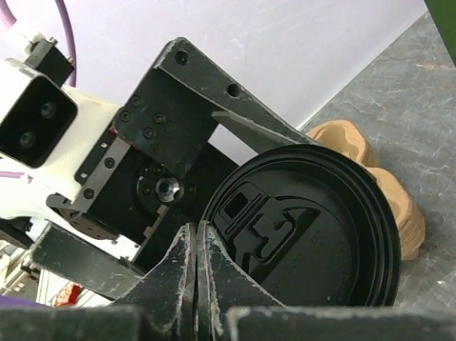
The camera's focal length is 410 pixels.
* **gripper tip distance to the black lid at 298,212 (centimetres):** 4.8
